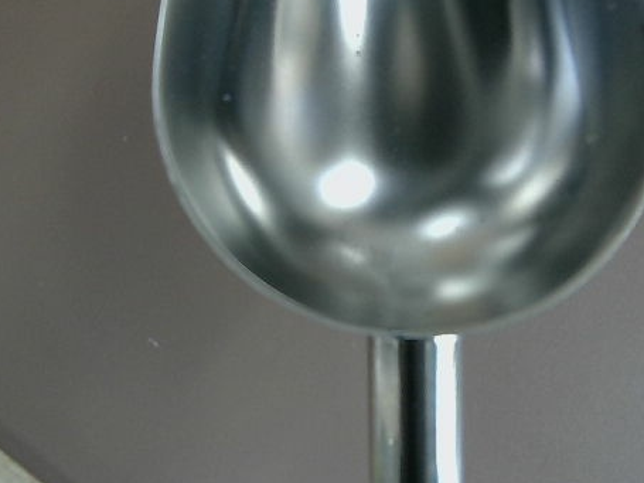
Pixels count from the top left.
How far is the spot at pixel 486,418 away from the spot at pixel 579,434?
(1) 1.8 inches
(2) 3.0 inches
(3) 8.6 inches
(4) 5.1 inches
1
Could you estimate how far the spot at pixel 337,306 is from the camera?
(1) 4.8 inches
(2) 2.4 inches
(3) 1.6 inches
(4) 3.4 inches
1
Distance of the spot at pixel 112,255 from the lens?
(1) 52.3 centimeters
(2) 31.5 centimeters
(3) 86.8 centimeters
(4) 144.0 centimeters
2
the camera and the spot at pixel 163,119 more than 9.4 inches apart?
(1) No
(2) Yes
1
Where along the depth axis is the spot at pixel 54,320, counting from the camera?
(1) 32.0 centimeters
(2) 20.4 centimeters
1
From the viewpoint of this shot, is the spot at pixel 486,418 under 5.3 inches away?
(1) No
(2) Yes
1
